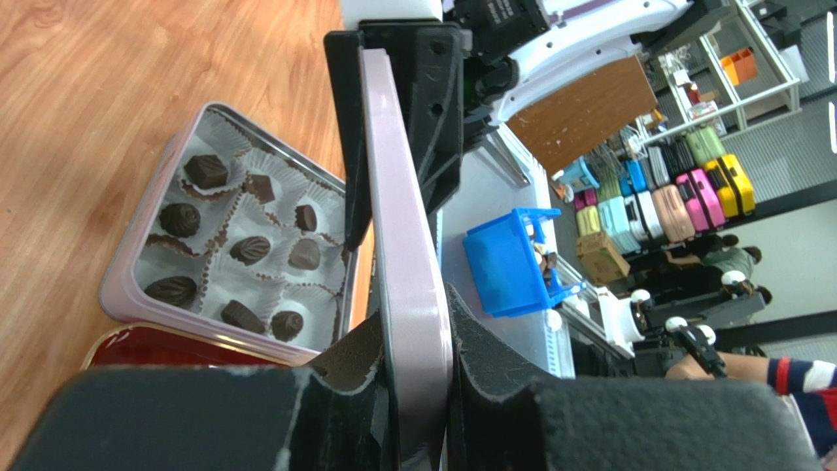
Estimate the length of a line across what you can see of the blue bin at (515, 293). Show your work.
Real size ≈ 14.9 cm
Opposite edges: (507, 214), (537, 310)
Size in the image = √((537 - 507)² + (310 - 214)²) = 101 px
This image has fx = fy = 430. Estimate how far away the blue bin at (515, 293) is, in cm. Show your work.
Distance = focal length × real size / size in the image = 430 × 14.9 / 101 = 63.4 cm
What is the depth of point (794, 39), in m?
3.759
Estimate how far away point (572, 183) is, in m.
4.106
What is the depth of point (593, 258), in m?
3.814
